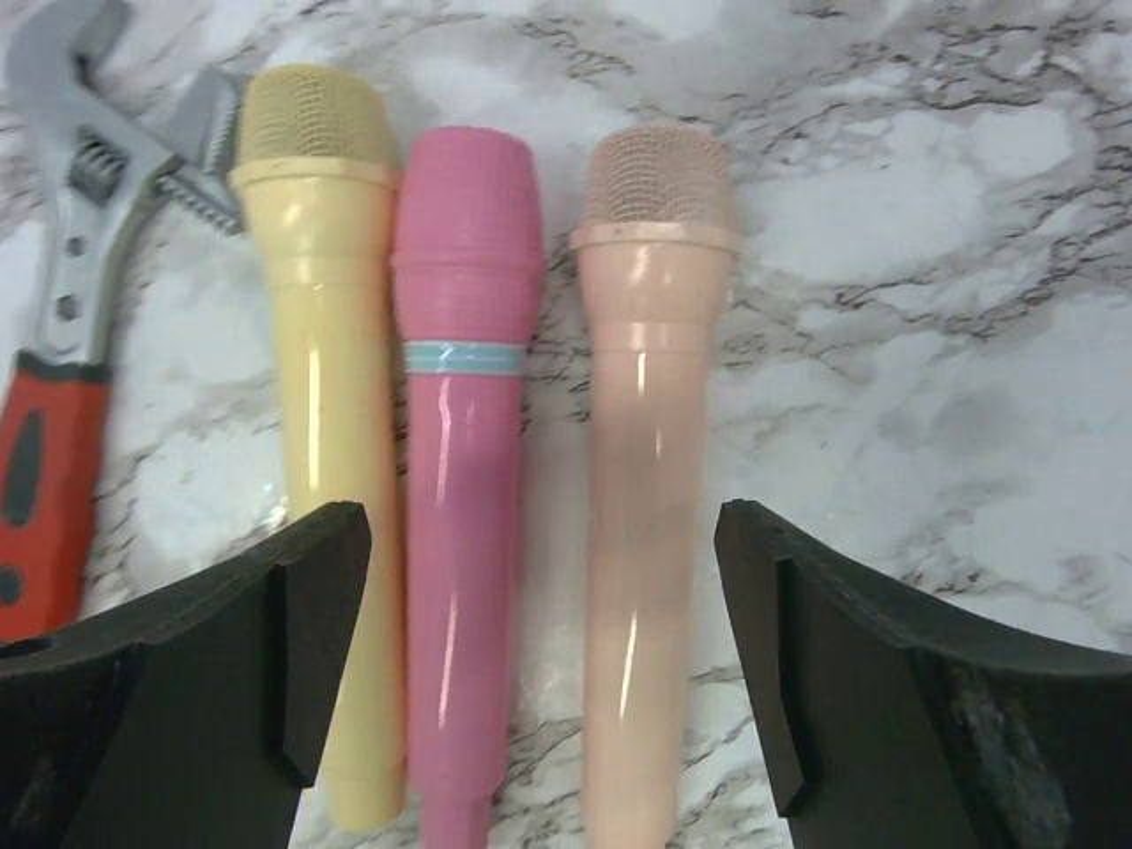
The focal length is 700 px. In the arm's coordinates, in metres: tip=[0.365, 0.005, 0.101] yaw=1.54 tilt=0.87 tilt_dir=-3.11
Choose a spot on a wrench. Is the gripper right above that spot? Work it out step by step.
Wrench: at (108, 172)
Where the gripper would land: (571, 486)
Offset right in the image ~ -0.152 m
Offset up in the image ~ 0.107 m
Image right, in the arm's axes = (cos(yaw), sin(yaw)) = (cos(1.54), sin(1.54)) = (0.031, 1.000)
Image up, in the arm's axes = (-sin(yaw), cos(yaw)) = (-1.000, 0.031)
Move = offset right * image right + offset up * image up = -0.152 * (0.031, 1.000) + 0.107 * (-1.000, 0.031) = (-0.112, -0.149) m
Target = tip + move = (0.365, 0.005) + (-0.112, -0.149) = (0.253, -0.144) m
Length of the move = sqrt((-0.112)**2 + (-0.149)**2) = 0.186 m
Lined up (within 0.02 m)? 0.186 >= 0.02, so no
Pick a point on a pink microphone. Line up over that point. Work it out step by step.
Pink microphone: at (469, 225)
Where the gripper would land: (571, 486)
Offset right in the image ~ -0.024 m
Offset up in the image ~ 0.076 m
Image right, in the arm's axes = (cos(yaw), sin(yaw)) = (cos(1.54), sin(1.54)) = (0.031, 1.000)
Image up, in the arm's axes = (-sin(yaw), cos(yaw)) = (-1.000, 0.031)
Move = offset right * image right + offset up * image up = -0.024 * (0.031, 1.000) + 0.076 * (-1.000, 0.031) = (-0.077, -0.022) m
Target = tip + move = (0.365, 0.005) + (-0.077, -0.022) = (0.288, -0.017) m
Length of the move = sqrt((-0.077)**2 + (-0.022)**2) = 0.080 m
Lined up already (within 0.02 m)? 0.080 >= 0.02, so no
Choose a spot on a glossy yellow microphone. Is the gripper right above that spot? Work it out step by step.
Glossy yellow microphone: at (315, 175)
Where the gripper would land: (571, 486)
Offset right in the image ~ -0.067 m
Offset up in the image ~ 0.090 m
Image right, in the arm's axes = (cos(yaw), sin(yaw)) = (cos(1.54), sin(1.54)) = (0.031, 1.000)
Image up, in the arm's axes = (-sin(yaw), cos(yaw)) = (-1.000, 0.031)
Move = offset right * image right + offset up * image up = -0.067 * (0.031, 1.000) + 0.090 * (-1.000, 0.031) = (-0.092, -0.064) m
Target = tip + move = (0.365, 0.005) + (-0.092, -0.064) = (0.273, -0.059) m
Length of the move = sqrt((-0.092)**2 + (-0.064)**2) = 0.112 m
Lined up (within 0.02 m)? 0.112 >= 0.02, so no
